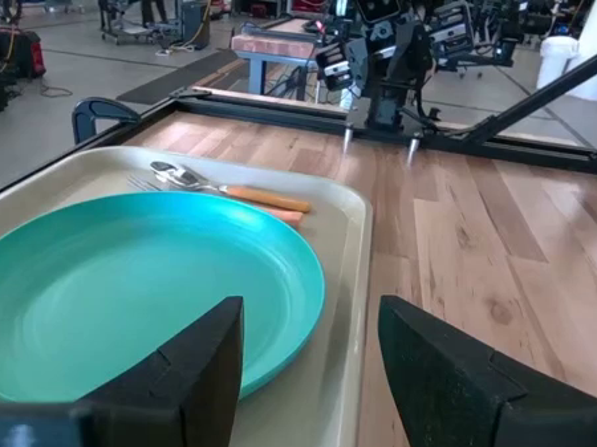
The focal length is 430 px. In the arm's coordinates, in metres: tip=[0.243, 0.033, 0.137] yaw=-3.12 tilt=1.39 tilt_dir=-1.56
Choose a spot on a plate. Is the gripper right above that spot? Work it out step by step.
Plate: at (137, 287)
Where the gripper would land: below the image
Error right in the image ≈ -0.113 m
Error up in the image ≈ 0.189 m
Image right, in the arm's axes = (cos(yaw), sin(yaw)) = (cos(-3.12), sin(-3.12)) = (-1.000, -0.022)
Image up, in the arm's axes = (-sin(yaw), cos(yaw)) = (0.022, -1.000)
Move = error right · image right + error up · image up = -0.113 · (-1.000, -0.022) + 0.189 · (0.022, -1.000) = (0.117, -0.187) m
Target = tip + move = (0.243, 0.033) + (0.117, -0.187) = (0.360, -0.154) m
Distance to move = √(0.117² + (-0.187)²) = 0.221 m
Lined up (within 0.02 m)? 0.221 ≥ 0.02, so no
